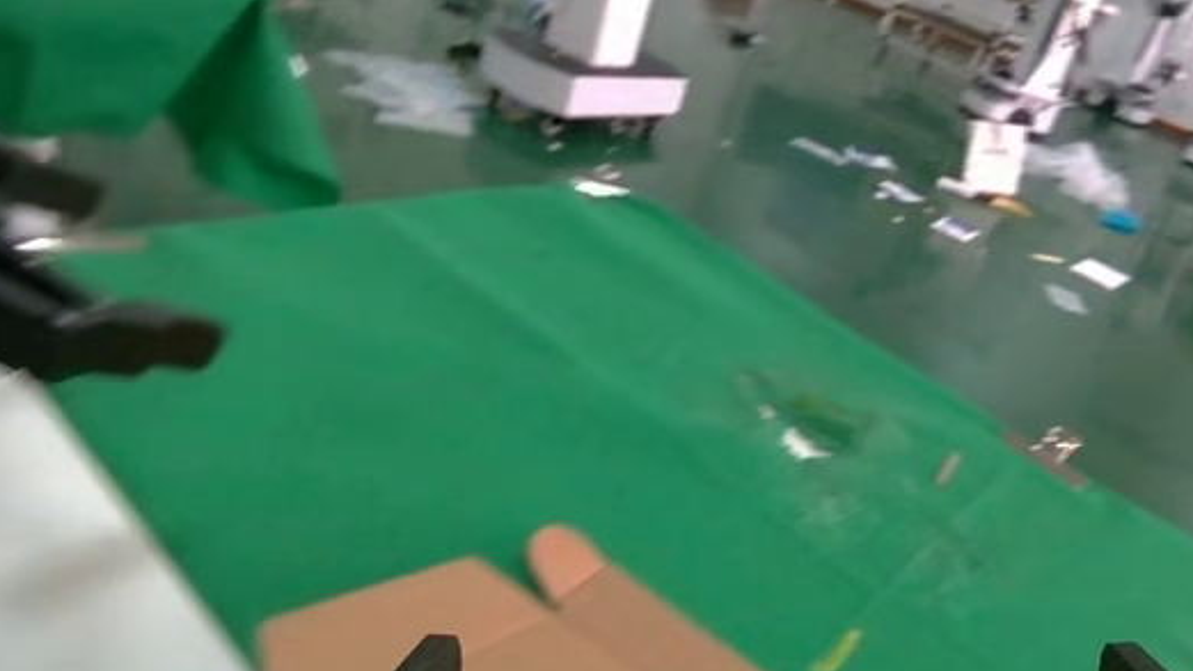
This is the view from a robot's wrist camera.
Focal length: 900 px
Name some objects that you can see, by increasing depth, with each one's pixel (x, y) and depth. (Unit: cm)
- white paper scrap: [1109, 278]; 352.9 cm
- blue plastic object: [1123, 220]; 419.8 cm

